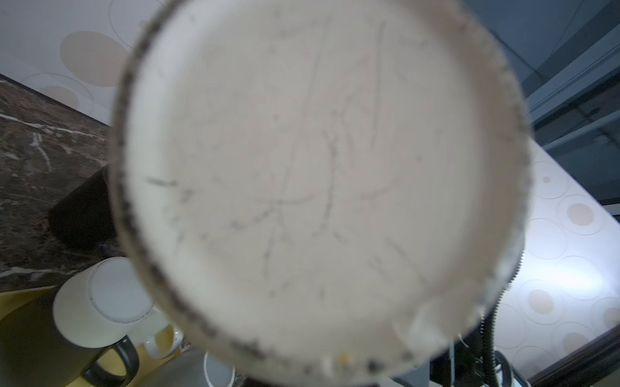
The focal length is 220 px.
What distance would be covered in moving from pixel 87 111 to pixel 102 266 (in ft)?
1.488

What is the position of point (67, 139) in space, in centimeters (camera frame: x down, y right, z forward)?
(-9.1, -42.3, 38.3)

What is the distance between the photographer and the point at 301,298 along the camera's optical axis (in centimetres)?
6.4

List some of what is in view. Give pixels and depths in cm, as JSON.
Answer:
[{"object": "dark mug", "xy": [100, 302], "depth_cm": 19.5}]

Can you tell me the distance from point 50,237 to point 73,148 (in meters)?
0.179

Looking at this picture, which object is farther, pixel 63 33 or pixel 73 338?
pixel 63 33

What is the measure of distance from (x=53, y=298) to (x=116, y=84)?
459 mm

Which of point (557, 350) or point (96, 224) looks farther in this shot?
point (557, 350)

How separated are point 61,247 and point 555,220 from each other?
41.85 inches

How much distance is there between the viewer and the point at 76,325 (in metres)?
0.186

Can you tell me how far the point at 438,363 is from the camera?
154 millimetres

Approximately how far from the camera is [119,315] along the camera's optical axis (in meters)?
0.202

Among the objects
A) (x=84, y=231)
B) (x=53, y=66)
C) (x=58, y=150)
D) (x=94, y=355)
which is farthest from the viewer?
(x=53, y=66)

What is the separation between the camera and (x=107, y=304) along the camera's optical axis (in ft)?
0.652

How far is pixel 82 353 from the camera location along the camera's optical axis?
19.7 centimetres

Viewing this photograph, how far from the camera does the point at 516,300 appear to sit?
0.581 m

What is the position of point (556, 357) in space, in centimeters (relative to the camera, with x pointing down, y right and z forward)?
(38.2, 62.6, 54.4)

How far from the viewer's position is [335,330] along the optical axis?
2.49 inches
